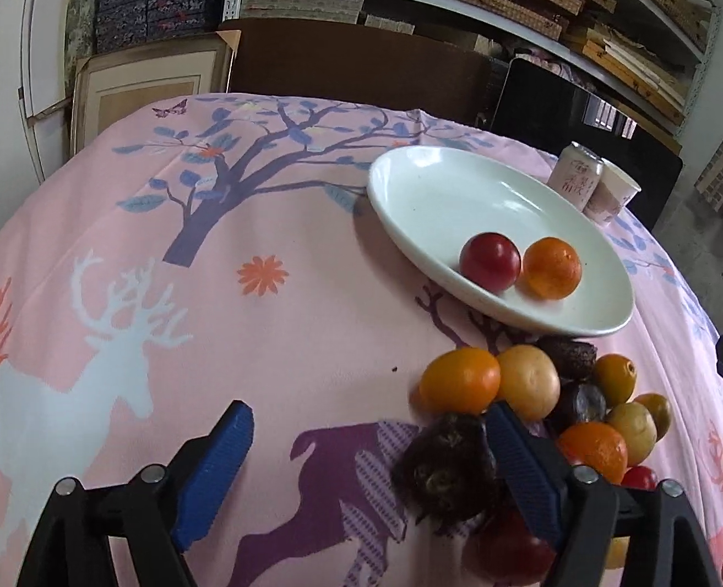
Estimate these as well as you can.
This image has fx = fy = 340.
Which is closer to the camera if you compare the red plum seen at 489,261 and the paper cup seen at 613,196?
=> The red plum is closer to the camera.
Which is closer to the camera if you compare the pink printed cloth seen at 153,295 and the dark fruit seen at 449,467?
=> The dark fruit is closer to the camera.
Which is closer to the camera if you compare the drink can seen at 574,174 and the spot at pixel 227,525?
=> The spot at pixel 227,525 is closer to the camera.
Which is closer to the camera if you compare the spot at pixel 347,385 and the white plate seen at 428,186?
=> The spot at pixel 347,385 is closer to the camera.
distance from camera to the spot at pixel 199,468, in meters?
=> 0.073 meters, roughly.
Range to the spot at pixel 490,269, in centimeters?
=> I'd estimate 20.2 centimeters.
